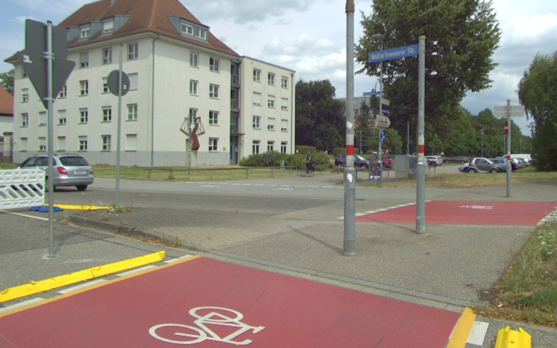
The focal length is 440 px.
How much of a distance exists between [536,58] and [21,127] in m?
54.6

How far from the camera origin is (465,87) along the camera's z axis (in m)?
21.8

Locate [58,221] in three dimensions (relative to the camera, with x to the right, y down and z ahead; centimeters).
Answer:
(-458, 95, 961)

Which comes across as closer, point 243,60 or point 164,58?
point 164,58

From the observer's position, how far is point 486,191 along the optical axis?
17934 mm

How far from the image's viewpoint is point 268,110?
53.4 metres

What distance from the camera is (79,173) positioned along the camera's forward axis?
57.6ft

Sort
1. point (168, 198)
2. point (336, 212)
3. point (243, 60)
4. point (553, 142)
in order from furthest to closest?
point (243, 60)
point (553, 142)
point (168, 198)
point (336, 212)

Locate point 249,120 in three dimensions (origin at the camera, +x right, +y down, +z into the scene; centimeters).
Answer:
(-328, -593, 5040)

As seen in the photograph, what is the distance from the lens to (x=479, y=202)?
45.7ft

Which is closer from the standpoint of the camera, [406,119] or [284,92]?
[406,119]

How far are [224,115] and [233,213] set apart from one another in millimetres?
37886

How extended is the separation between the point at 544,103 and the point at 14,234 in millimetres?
38025

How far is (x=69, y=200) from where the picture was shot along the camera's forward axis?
48.4 feet

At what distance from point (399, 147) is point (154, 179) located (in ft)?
117

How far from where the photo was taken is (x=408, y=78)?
21.8 meters

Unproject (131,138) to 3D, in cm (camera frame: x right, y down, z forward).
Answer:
(-1325, -320, 4056)

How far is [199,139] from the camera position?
145 ft

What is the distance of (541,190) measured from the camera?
18404 millimetres

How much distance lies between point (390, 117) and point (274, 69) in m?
32.8

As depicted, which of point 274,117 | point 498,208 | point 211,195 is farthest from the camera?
point 274,117

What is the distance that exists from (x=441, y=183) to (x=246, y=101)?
3107cm

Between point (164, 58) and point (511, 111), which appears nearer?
point (511, 111)
